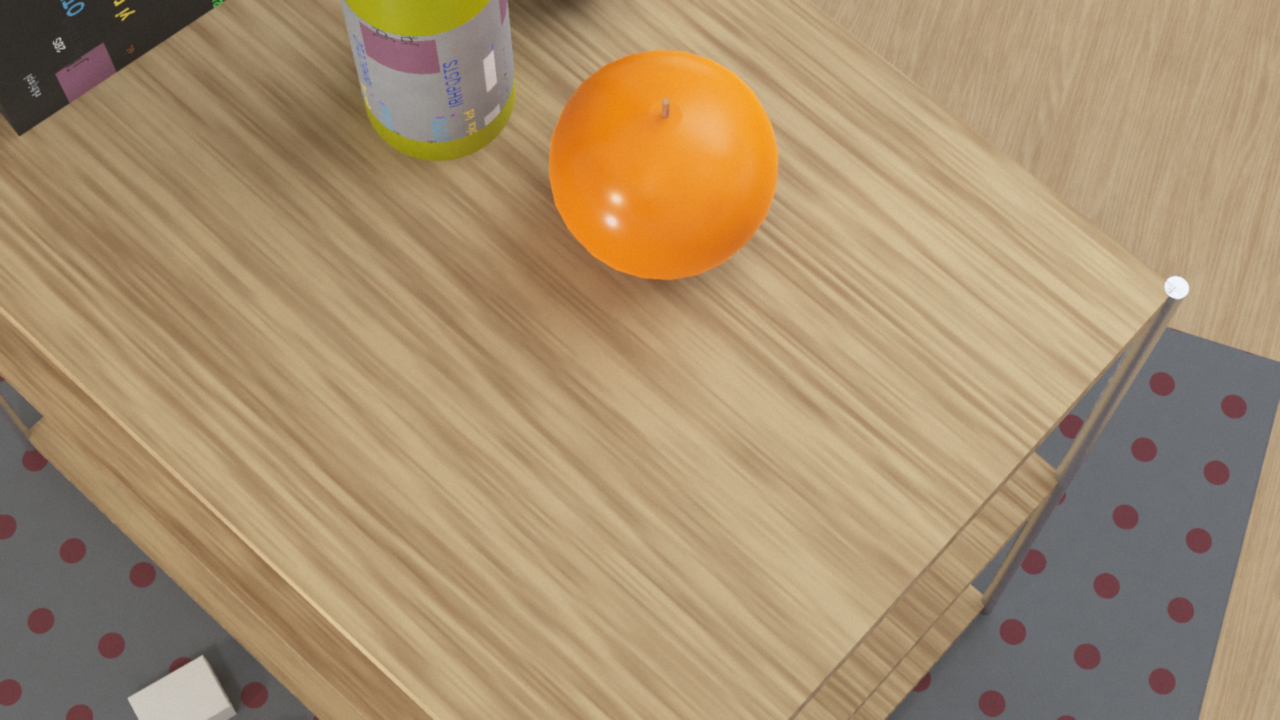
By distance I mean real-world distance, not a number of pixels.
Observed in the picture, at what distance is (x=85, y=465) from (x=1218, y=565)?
633mm

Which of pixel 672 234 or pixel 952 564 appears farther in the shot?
pixel 952 564

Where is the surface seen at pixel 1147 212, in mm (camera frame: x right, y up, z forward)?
(478, 139, 2059)

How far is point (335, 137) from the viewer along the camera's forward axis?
80.9 cm

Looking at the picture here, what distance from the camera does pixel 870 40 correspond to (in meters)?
2.12

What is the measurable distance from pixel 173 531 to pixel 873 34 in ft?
4.23

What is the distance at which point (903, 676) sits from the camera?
117.8cm

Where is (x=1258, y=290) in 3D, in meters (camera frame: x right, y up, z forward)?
(0.574, 0.065, 2.031)

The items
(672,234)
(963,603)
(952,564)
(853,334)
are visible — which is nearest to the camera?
(672,234)

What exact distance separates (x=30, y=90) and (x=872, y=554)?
13.54 inches

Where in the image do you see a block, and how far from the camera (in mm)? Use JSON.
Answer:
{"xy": [184, 696], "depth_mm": 1165}

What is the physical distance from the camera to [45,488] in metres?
1.23

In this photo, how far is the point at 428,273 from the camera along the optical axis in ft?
2.59

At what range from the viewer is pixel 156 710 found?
3.813ft

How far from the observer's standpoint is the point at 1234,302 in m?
2.03

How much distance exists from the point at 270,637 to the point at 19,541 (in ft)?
0.52

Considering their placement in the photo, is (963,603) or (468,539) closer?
(468,539)

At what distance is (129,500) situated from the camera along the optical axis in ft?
3.97
